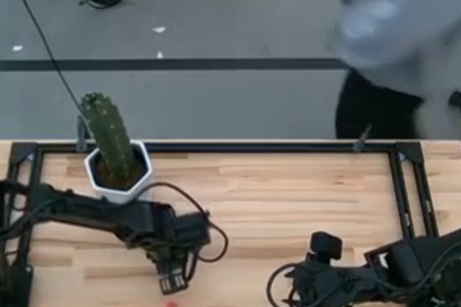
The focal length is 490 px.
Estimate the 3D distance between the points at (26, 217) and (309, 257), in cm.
47.2
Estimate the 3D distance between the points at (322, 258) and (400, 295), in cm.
17.6
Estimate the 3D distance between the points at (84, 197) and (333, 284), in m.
0.40
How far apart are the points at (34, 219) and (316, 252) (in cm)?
46.7
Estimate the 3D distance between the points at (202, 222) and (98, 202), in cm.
19.0
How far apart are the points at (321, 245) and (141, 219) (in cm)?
31.3
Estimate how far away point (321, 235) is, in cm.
85.0
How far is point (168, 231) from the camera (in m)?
0.86
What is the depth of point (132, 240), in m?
0.83
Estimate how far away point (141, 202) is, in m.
0.84
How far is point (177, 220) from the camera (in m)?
0.88
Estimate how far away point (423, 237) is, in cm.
71.0
